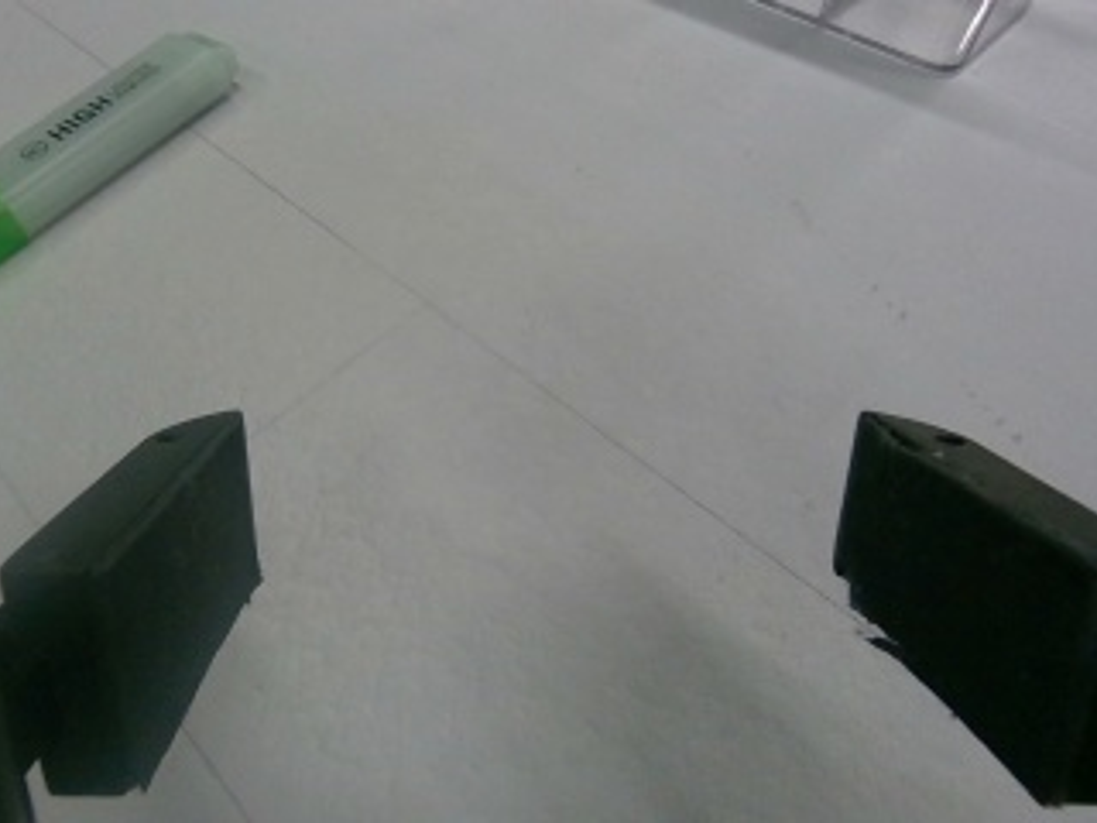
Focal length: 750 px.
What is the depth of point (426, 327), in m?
0.172
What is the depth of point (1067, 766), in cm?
6.4
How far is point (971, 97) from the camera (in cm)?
21.3
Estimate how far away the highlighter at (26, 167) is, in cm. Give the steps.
True span ≈ 2.4 cm
Edge pixels: (6, 141), (61, 215)
Apparent span = √((61 − 6)² + (215 − 141)²) = 92 px
Distance from the camera = focal length × true span ÷ apparent span = 750 × 2.4 ÷ 92 = 19.6 cm
